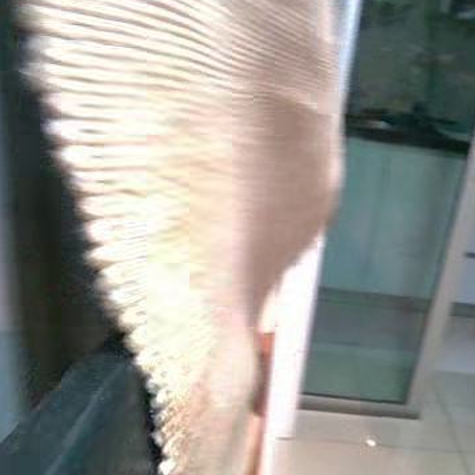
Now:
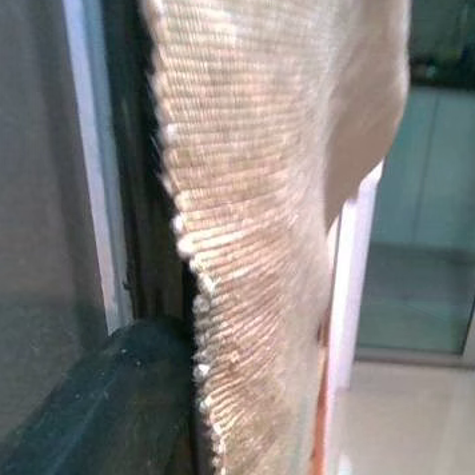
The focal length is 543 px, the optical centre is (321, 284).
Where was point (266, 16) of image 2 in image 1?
moved
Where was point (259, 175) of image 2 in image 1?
moved
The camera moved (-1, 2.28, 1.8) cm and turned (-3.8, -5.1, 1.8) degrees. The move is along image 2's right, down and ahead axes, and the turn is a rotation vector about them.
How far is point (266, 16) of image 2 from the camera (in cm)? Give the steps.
Same point in image 1: it moved, so can't triangulate
Depth ~ 8.6 cm
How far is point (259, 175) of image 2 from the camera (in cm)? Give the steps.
Same point in image 1: it moved, so can't triangulate
Depth ~ 9.4 cm
